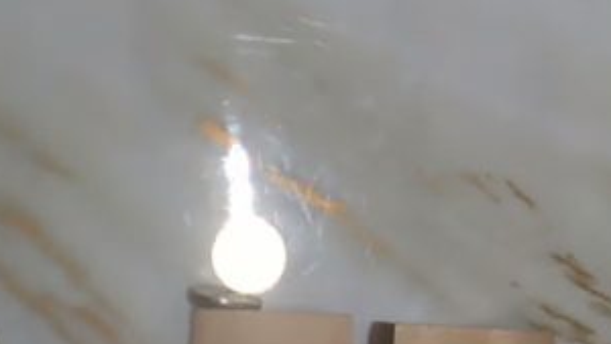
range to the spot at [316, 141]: 12.7 inches
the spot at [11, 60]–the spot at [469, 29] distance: 6.3 inches
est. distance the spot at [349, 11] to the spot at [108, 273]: 4.9 inches
